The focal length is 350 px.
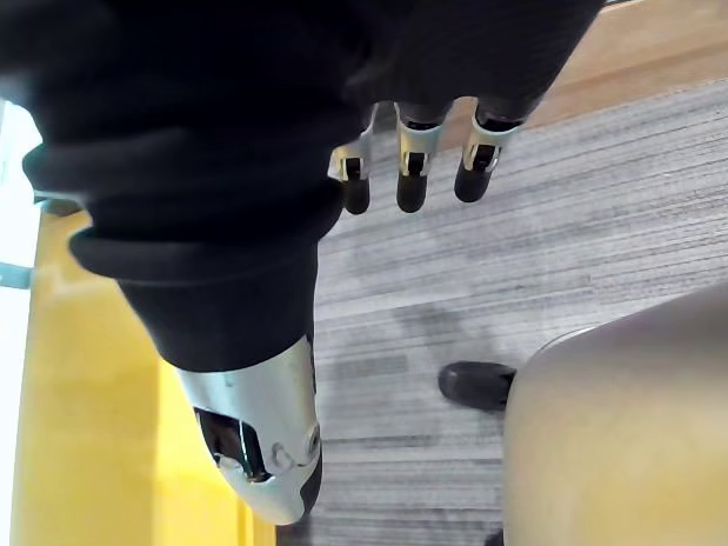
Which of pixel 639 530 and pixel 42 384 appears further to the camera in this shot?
pixel 42 384

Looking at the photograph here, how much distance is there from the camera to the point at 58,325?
0.515m

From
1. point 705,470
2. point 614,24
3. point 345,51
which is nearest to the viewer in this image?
point 345,51

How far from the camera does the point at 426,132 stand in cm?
13.5

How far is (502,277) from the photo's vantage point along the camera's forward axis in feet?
1.861

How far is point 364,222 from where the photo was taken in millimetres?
667

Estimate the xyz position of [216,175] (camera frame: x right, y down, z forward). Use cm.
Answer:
(-1.7, -1.1, 4.1)

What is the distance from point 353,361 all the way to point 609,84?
0.573m

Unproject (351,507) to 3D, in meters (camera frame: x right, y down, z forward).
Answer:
(-0.020, 0.370, 0.547)

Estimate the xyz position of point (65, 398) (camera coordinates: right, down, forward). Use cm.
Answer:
(-41.0, 17.2, 47.5)

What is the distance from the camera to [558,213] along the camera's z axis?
56.8 cm

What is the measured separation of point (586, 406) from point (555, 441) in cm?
1.5

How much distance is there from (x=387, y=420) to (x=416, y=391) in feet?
0.221

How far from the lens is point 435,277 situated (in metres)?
0.600

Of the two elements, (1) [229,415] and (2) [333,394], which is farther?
(2) [333,394]

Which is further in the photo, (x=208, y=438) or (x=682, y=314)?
(x=682, y=314)

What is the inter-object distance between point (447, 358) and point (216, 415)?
53.8cm

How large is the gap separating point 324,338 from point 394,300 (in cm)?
14.4

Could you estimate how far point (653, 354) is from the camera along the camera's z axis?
9.4 centimetres

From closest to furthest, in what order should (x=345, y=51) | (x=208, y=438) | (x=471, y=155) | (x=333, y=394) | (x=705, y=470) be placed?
(x=345, y=51) → (x=208, y=438) → (x=705, y=470) → (x=471, y=155) → (x=333, y=394)

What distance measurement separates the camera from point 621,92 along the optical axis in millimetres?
554

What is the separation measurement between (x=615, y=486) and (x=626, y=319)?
6.9cm

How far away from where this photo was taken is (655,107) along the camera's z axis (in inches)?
22.22
